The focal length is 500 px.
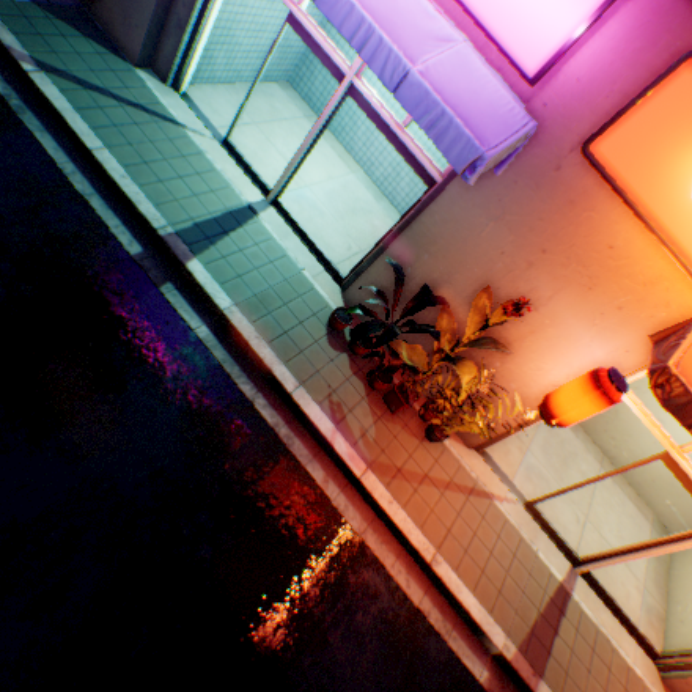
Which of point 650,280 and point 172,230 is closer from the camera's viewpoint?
point 650,280

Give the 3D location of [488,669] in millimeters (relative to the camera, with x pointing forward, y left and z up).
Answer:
(6344, -1773, -3989)

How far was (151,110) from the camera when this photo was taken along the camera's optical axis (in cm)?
765

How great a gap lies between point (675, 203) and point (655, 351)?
60.2 inches

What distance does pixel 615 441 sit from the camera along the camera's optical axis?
969 cm

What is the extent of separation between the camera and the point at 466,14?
5.07m

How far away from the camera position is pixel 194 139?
7.87 meters

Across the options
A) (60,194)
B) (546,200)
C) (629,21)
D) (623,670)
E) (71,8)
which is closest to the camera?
(629,21)

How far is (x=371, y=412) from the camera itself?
710 cm

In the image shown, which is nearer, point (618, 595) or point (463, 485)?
point (463, 485)

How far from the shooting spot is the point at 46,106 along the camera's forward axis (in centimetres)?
677

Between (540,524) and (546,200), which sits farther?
(540,524)

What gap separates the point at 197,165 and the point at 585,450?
28.3ft

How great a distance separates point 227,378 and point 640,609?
7633mm

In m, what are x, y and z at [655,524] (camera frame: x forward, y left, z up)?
(9.72, -6.04, -3.47)

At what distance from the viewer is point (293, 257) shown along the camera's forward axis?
7.79m

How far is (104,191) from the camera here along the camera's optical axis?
670 centimetres

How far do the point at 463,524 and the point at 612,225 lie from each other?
14.2 ft

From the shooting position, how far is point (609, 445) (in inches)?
386

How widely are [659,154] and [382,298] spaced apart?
11.6 feet

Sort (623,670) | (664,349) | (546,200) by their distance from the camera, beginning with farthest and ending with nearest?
(623,670) → (546,200) → (664,349)

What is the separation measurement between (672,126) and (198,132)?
6.58 metres

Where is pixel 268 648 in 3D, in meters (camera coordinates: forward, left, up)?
(5.12, 0.75, -2.96)
